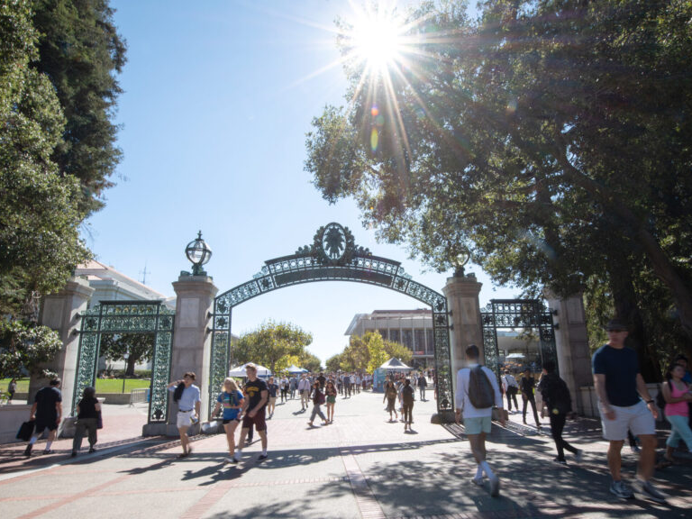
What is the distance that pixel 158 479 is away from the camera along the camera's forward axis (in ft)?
21.8

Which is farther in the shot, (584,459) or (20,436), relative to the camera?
(20,436)

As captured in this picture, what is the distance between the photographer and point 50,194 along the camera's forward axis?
381 inches

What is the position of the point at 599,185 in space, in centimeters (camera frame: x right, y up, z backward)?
(502, 147, -893)

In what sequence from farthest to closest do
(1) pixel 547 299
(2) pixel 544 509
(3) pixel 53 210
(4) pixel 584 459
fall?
(1) pixel 547 299
(3) pixel 53 210
(4) pixel 584 459
(2) pixel 544 509

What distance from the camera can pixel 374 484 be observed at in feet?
18.9

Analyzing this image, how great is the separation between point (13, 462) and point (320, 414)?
323 inches

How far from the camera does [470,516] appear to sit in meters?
4.25

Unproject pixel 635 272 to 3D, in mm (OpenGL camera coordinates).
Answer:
(7709, -350, -11975)

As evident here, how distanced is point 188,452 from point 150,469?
122cm

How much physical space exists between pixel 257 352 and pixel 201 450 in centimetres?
3884

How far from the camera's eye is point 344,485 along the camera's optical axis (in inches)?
229

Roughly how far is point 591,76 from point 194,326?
10788 mm

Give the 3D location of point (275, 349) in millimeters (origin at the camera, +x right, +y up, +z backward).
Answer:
(-7107, -9101, -46959)

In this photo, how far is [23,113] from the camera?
1070cm

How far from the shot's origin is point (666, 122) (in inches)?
297

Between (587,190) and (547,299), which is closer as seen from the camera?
(587,190)

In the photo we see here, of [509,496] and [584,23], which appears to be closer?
[509,496]

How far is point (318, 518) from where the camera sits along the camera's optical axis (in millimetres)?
4409

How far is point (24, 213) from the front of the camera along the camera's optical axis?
9.51m

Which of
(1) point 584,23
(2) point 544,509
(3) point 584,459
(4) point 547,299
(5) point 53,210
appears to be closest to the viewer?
(2) point 544,509

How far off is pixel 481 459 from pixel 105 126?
56.8 ft

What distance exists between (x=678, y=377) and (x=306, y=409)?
18.3 m
